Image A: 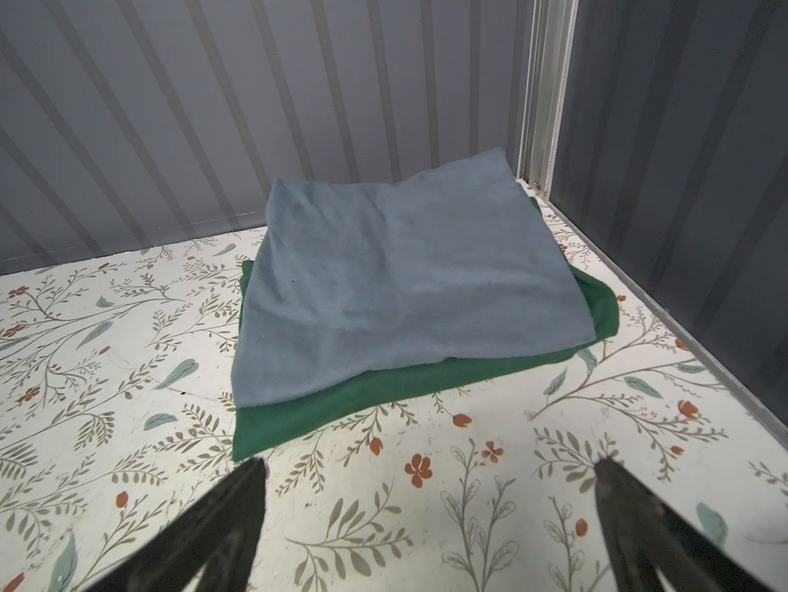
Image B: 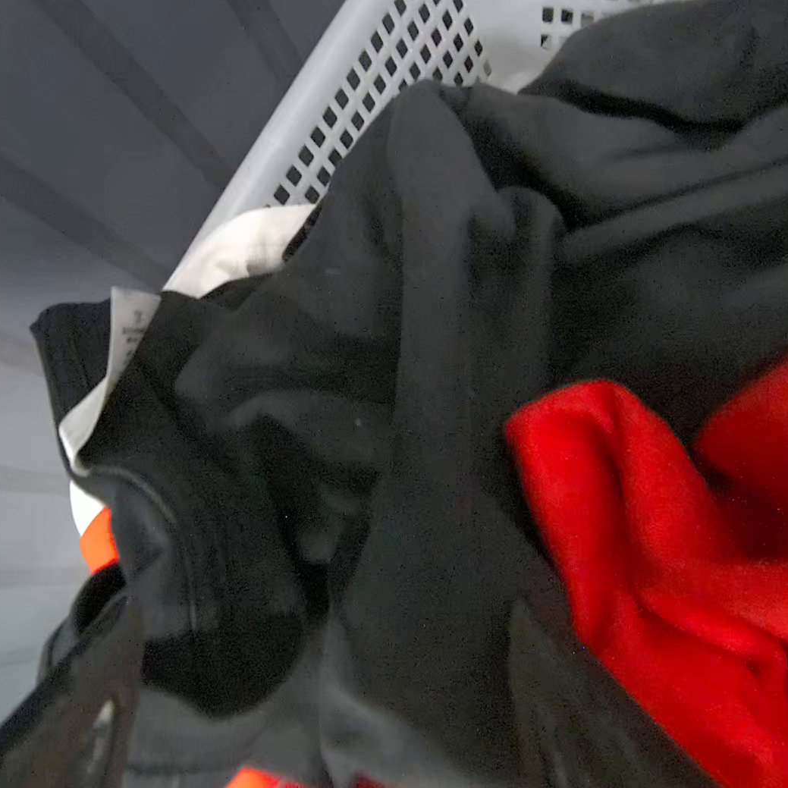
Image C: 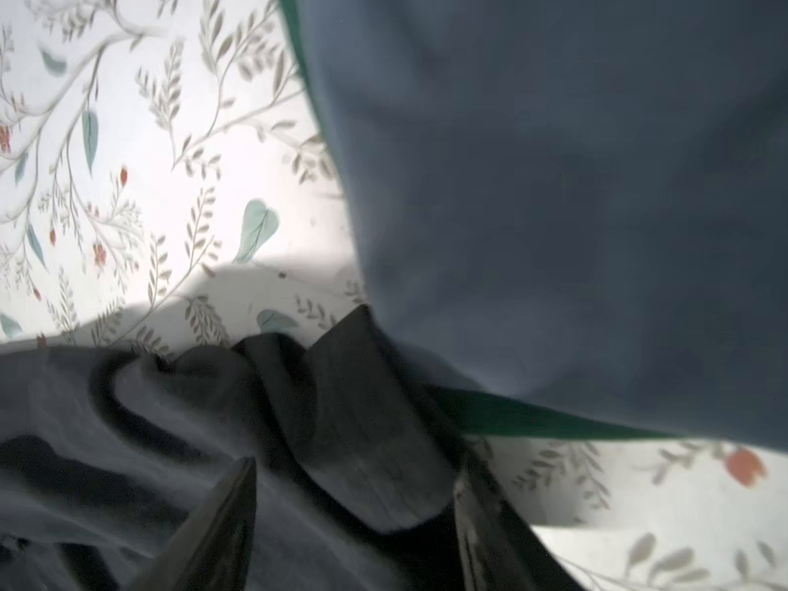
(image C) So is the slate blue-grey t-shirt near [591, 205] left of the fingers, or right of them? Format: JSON {"answer": "right"}
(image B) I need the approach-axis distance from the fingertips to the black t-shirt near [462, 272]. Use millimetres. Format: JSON {"answer_mm": 53}
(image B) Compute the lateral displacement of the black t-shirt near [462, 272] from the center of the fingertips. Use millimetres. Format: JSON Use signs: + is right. {"right_mm": 35}
